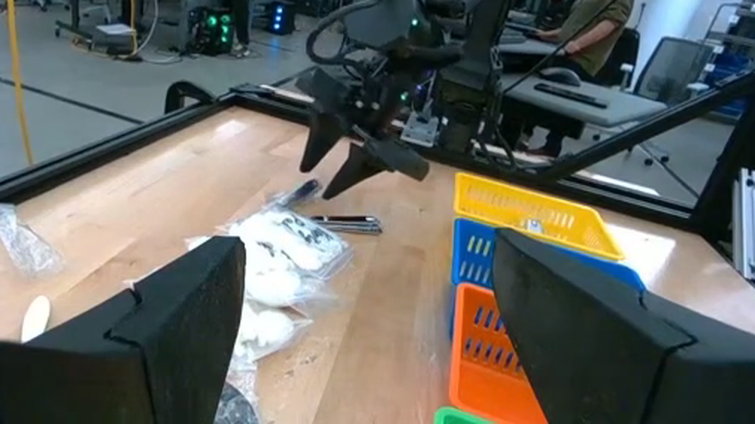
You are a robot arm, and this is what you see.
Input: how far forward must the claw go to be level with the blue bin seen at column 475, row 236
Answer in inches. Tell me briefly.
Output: Around 11.5 inches forward.
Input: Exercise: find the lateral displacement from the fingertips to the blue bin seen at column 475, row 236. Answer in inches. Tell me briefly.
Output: Best guess: 5.0 inches to the right.
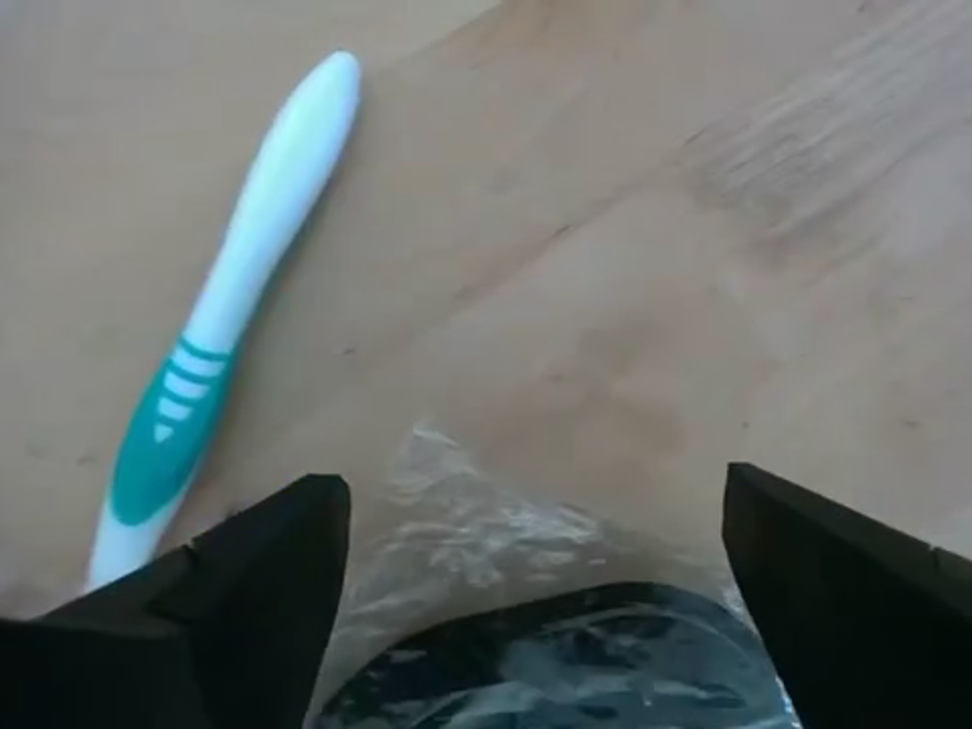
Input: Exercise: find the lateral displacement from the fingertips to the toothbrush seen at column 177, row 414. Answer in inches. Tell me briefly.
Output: Best guess: 2.4 inches to the left.
